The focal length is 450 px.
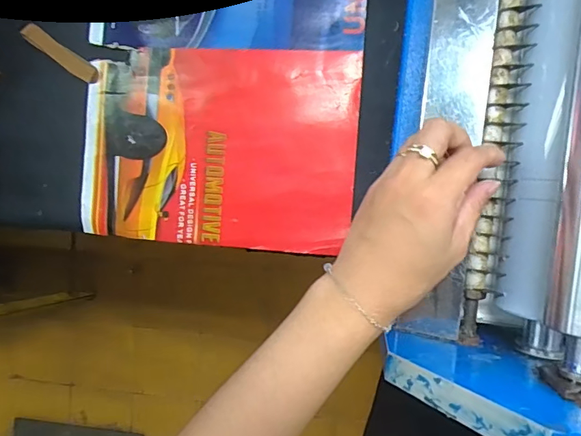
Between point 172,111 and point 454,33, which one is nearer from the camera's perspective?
point 454,33

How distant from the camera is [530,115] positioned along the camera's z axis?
0.309 meters

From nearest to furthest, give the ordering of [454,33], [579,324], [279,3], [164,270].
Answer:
[579,324] → [454,33] → [279,3] → [164,270]

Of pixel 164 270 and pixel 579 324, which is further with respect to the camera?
pixel 164 270

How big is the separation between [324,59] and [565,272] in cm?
29.0

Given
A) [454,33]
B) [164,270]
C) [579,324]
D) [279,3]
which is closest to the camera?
[579,324]

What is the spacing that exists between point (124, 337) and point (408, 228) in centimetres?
122.5

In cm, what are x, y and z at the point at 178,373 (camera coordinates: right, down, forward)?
(-32.0, 44.3, 128.3)

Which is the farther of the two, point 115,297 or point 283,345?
point 115,297

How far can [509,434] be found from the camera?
0.225m

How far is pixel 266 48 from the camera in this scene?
45.4cm

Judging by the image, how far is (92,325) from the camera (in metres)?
1.299

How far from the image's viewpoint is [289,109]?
0.458 metres

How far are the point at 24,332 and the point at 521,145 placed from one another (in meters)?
1.391

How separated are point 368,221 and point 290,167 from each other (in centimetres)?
19.4

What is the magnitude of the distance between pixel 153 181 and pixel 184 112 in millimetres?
80

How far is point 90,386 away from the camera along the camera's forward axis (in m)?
1.312

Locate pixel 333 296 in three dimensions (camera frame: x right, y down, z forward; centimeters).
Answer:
(2.7, 4.9, 28.0)

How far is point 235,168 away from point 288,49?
130mm

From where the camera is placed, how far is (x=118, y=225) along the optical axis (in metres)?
0.484

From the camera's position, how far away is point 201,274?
1.264 meters

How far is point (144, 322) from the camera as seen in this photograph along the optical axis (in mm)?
1278

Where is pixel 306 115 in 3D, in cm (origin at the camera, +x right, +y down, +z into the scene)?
(1.6, -10.4, 45.5)
